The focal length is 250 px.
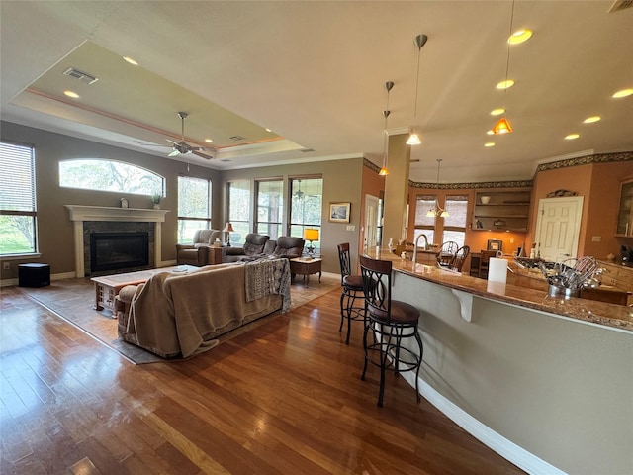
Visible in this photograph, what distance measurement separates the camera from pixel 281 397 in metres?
2.02

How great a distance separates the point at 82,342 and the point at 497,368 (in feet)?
12.6

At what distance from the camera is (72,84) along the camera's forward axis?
361 cm

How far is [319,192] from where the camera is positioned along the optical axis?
21.6ft

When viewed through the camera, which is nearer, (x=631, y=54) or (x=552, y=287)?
(x=552, y=287)

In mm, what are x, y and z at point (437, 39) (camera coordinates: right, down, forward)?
(1018, -1666, 2104)

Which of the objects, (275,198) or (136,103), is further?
(275,198)

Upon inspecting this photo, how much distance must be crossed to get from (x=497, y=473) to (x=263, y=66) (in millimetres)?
3710

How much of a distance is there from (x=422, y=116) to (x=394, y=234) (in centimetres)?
185

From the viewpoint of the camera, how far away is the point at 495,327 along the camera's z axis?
164 cm

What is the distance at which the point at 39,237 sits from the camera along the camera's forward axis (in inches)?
190

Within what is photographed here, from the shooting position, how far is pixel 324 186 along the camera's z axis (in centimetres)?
632

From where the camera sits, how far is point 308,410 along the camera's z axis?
6.22 ft

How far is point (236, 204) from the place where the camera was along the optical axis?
8.09 m

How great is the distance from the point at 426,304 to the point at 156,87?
446cm

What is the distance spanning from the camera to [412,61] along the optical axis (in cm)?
241

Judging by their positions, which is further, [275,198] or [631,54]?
[275,198]

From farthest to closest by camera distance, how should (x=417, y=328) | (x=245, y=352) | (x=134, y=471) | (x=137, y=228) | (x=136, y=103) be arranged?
(x=137, y=228)
(x=136, y=103)
(x=245, y=352)
(x=417, y=328)
(x=134, y=471)

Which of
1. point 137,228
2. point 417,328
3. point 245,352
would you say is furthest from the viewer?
point 137,228

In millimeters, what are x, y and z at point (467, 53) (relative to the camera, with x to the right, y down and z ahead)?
(1364, -1659, 2264)

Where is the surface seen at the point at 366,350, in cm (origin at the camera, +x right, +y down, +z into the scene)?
(44, 100, 221)

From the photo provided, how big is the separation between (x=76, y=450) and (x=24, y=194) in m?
5.45

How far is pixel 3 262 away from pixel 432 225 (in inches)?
409
